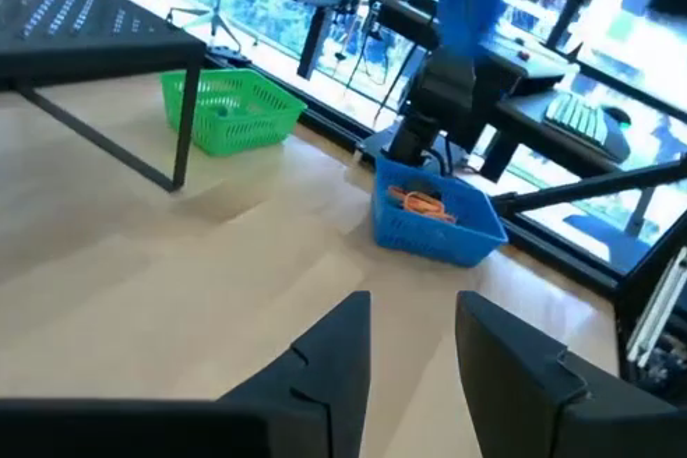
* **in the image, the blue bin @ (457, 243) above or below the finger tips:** above
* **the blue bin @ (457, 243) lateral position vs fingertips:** 0.09 meters right
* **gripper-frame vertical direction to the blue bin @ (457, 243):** down
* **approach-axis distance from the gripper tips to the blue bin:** 0.38 meters
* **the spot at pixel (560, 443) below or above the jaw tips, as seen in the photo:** below
